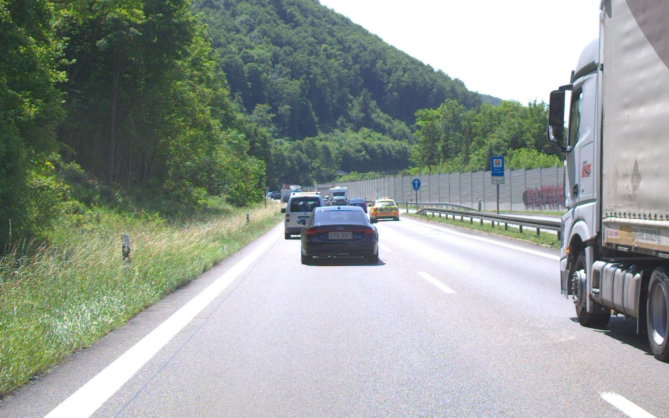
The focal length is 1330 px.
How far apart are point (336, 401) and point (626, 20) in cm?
655

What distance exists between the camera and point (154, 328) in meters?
16.1

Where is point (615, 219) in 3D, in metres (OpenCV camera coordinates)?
(3.10, 0.12, 14.73)

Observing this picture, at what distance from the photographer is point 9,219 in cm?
2501

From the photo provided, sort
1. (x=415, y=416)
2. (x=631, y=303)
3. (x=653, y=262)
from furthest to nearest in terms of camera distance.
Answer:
(x=653, y=262)
(x=631, y=303)
(x=415, y=416)

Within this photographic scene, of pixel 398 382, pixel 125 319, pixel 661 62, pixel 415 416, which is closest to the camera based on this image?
pixel 415 416

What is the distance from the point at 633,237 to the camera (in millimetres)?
13821

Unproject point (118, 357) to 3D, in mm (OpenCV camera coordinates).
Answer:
(-2135, 1454, 13145)

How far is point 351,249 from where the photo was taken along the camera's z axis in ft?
102

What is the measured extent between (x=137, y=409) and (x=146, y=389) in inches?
44.9

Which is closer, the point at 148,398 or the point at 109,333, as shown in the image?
the point at 148,398

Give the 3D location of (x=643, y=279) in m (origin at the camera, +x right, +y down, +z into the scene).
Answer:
(3.14, 0.71, 13.57)

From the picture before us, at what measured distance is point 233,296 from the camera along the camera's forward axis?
21.3 metres

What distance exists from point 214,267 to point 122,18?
4519cm

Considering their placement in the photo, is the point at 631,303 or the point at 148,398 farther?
the point at 631,303

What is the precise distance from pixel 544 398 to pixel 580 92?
696 centimetres

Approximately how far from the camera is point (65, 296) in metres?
15.3

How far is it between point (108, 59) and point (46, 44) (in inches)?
2032

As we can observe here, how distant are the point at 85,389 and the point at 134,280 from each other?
8.42m

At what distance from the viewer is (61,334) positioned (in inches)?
501

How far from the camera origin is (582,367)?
1254cm

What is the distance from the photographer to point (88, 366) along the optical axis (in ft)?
40.6

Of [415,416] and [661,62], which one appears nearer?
[415,416]
